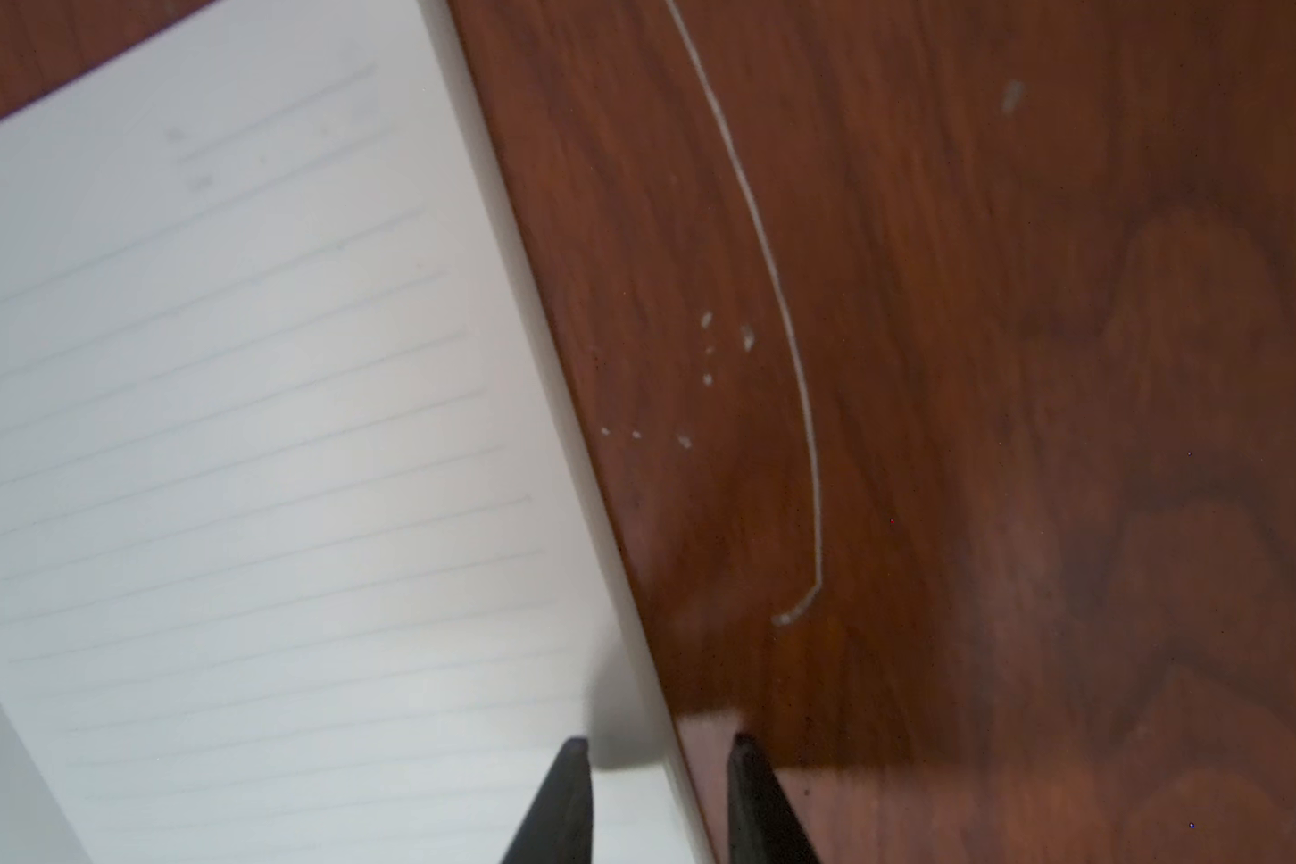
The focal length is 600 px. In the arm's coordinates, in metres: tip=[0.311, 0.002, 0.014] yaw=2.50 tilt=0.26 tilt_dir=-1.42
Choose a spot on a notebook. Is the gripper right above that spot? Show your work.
Notebook: pixel (239, 623)
Spot straight below the gripper: (683, 752)
Offset right in the image ~ -0.083 m
Offset up in the image ~ 0.013 m
Image right, in the arm's axes = (cos(yaw), sin(yaw)) = (cos(2.50), sin(2.50)) = (-0.801, 0.598)
Image up, in the arm's axes = (-sin(yaw), cos(yaw)) = (-0.598, -0.801)
Move = offset right * image right + offset up * image up = -0.083 * (-0.801, 0.598) + 0.013 * (-0.598, -0.801) = (0.059, -0.060) m
Goal = tip + move = (0.311, 0.002) + (0.059, -0.060) = (0.370, -0.058) m
Length of the move = sqrt(0.059**2 + (-0.060)**2) = 0.084 m
Lined up (within 0.02 m)? 0.084 >= 0.02, so no
